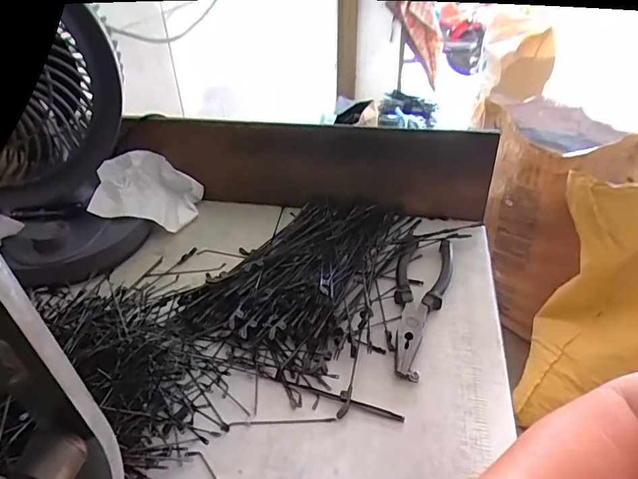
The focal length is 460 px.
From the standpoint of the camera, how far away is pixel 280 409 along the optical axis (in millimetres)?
363

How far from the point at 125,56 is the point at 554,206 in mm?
953

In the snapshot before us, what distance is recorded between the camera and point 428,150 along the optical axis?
530 mm

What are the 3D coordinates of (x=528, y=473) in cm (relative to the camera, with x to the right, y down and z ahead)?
(11.3, 12.6, 24.5)

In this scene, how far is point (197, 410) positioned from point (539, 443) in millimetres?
247

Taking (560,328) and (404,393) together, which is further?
(560,328)

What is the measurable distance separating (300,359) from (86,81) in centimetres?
30.4

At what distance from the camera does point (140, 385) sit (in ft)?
1.110

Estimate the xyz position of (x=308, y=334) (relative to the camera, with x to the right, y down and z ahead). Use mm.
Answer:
(-9, 85, 410)

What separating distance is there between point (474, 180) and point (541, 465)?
1.185 ft

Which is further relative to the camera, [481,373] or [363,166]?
[363,166]

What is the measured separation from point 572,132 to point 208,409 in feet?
3.881

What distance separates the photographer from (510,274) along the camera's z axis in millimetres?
1197

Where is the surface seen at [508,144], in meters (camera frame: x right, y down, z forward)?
(0.435, -0.217, 1.046)

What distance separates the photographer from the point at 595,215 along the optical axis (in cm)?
87.3

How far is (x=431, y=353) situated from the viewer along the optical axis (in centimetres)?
40.4

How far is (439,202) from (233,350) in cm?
31.0

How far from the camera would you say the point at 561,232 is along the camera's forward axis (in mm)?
1073

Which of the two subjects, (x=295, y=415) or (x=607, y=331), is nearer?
(x=295, y=415)

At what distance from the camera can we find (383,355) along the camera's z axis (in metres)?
0.403

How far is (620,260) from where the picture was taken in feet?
2.954

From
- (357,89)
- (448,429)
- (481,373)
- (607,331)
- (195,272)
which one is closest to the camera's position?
(448,429)

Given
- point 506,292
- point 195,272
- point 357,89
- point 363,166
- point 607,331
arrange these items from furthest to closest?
1. point 357,89
2. point 506,292
3. point 607,331
4. point 363,166
5. point 195,272
